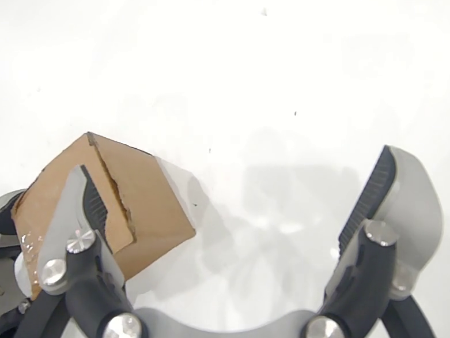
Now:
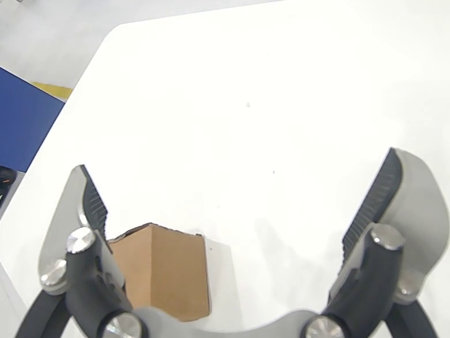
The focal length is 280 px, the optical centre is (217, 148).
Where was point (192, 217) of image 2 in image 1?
[170, 157]
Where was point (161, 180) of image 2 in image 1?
[127, 102]
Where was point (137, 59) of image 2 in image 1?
out of view
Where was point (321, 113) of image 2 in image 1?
[371, 39]
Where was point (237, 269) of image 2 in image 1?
[230, 233]
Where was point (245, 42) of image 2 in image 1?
out of view
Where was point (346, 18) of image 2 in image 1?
out of view
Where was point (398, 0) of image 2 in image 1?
out of view
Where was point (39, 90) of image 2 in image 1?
out of view
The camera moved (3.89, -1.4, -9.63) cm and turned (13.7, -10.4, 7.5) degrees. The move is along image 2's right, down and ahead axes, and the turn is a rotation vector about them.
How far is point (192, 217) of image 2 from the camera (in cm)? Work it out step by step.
Same point in image 1: (170, 157)
Lens distortion: small
Corrected for the turn = (170, 157) rotated by (-13.7, 10.4, -7.5) degrees = (227, 228)
Disparity in x = 227 - 192 = 35 px
Pixels from centre = 227 - 217 = 10 px
Depth = (focal length * move right - pixels from centre * move ahead) / disparity = (280 * 3.89 - 10 * (-9.63)) / 35 = (1089.2 - (-96.3)) / 35 = 1185.5 / 35 = 33.9 cm
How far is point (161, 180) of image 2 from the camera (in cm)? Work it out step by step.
Same point in image 1: (127, 102)
Lens distortion: small
Corrected for the turn = (127, 102) rotated by (-13.7, 10.4, -7.5) degrees = (180, 178)
Disparity in x = 180 - 161 = 19 px
Pixels from centre = 180 - 217 = -37 px
Depth = (focal length * move right - pixels from centre * move ahead) / disparity = (280 * 3.89 - (-37) * (-9.63)) / 19 = (1089.2 - 356.31) / 19 = 732.89 / 19 = 38.6 cm
